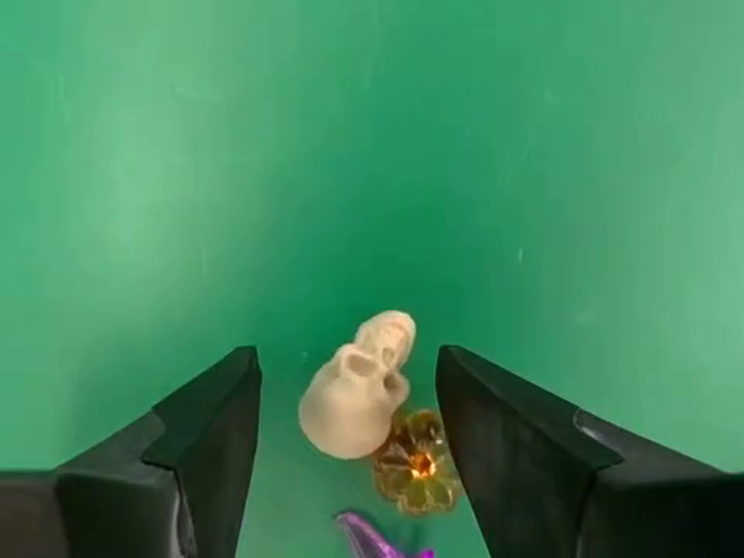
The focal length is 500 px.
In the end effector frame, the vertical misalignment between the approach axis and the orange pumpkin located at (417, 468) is 1.0 inches down.
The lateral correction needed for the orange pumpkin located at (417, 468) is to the right.
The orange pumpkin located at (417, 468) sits 4.6 inches from the camera.
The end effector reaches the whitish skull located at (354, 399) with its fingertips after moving 0.0 inches right, 0.2 inches down and 0.2 inches back.
